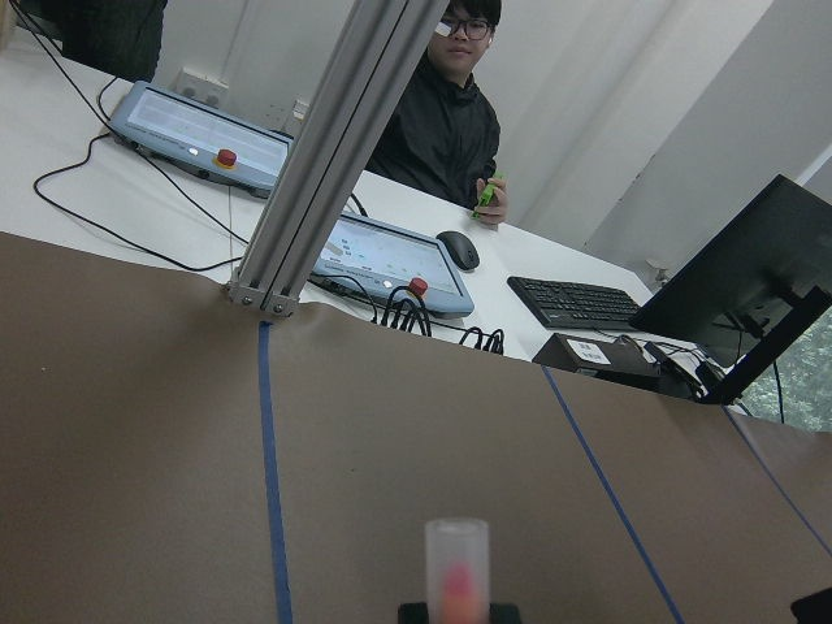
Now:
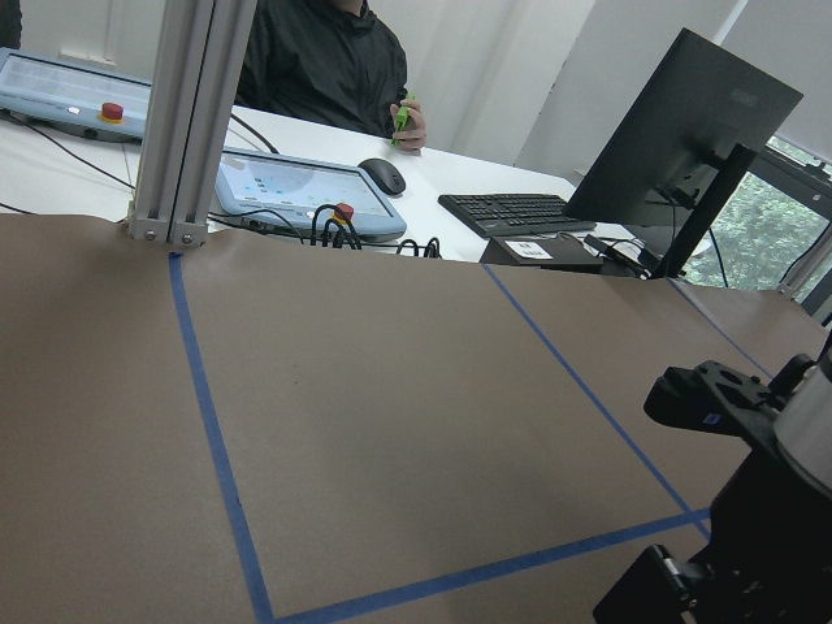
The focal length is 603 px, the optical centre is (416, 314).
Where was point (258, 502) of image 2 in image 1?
[303, 589]
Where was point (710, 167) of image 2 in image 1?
[784, 302]
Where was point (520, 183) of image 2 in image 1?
[590, 273]
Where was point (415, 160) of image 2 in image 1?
[492, 235]
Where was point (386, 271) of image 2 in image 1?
[451, 362]
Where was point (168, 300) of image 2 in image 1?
[253, 368]
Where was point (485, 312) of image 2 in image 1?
[537, 419]
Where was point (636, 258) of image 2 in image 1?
[694, 371]
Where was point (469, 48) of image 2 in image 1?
[562, 125]
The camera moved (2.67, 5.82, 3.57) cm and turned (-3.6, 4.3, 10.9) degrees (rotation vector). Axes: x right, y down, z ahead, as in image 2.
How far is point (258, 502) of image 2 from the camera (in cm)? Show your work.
Match in image 1: (303, 589)
Lens distortion: small
Without the rotation = (303, 589) rotated by (3.6, -4.3, -10.9) degrees = (310, 568)
Shift in y = 568 - 502 = 66 px
Pixels from centre = 568 - 314 = 254 px
Depth = (focal length × move down - pixels from centre × move ahead) / shift = (603 × 5.82 - 254 × 3.57) / 66 = (3509.46 - 906.78) / 66 = 2602.68 / 66 = 39.4 cm
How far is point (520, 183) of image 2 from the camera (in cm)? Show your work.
Match in image 1: (590, 273)
Lens distortion: small
Without the rotation = (590, 273) rotated by (3.6, -4.3, -10.9) degrees = (529, 208)
Shift in y = 208 - 183 = 25 px
Pixels from centre = 208 - 314 = -106 px
Depth = (focal length × move down - pixels from centre × move ahead) / shift = (603 × 5.82 - (-106) × 3.57) / 25 = (3509.46 - (-378.42)) / 25 = 3887.88 / 25 = 155.5 cm
